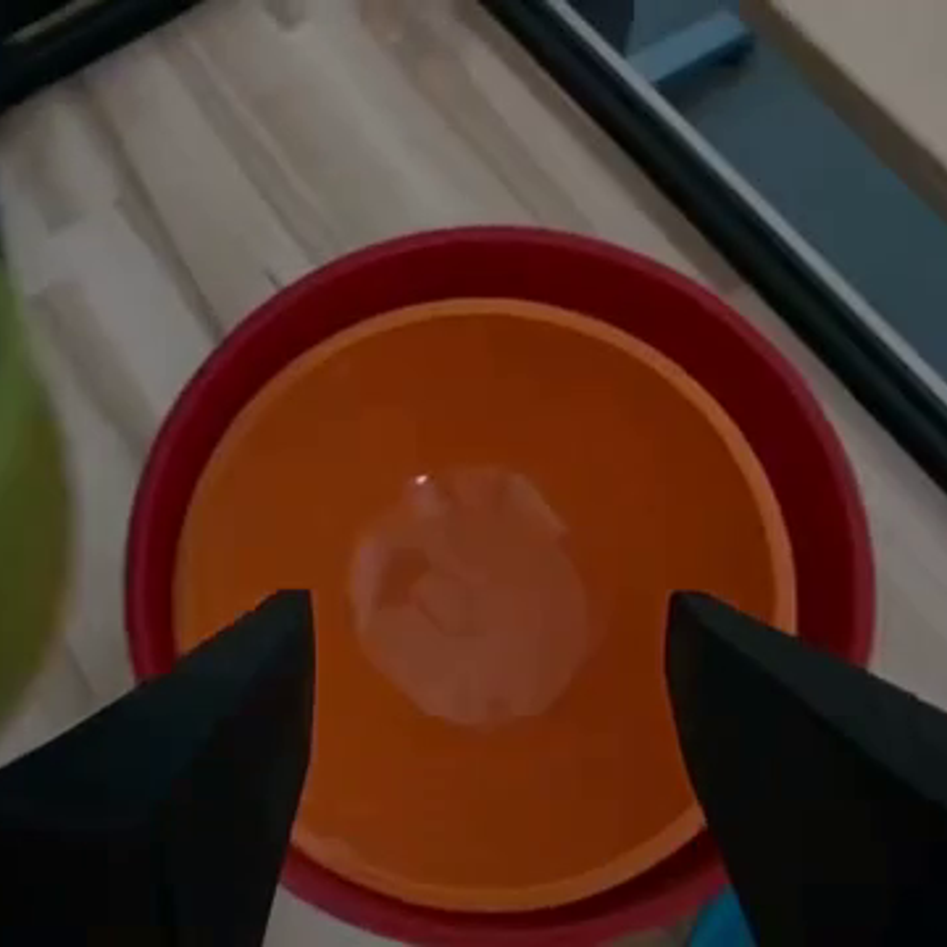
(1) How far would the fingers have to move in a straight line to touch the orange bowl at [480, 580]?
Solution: roughly 26.9 cm
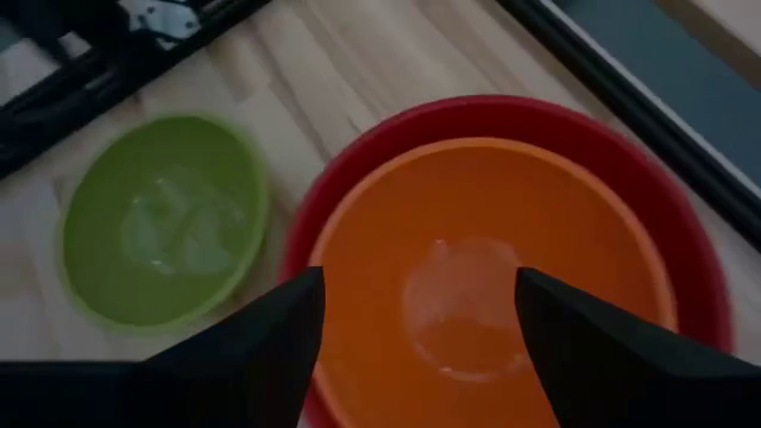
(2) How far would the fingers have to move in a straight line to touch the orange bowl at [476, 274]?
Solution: roughly 21.2 cm
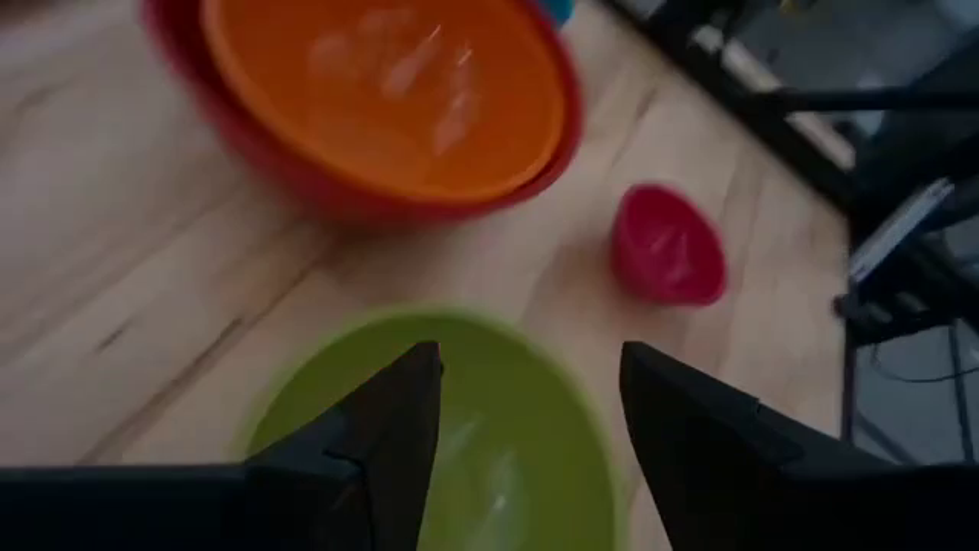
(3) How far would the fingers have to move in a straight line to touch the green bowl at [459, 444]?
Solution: roughly 20.8 cm
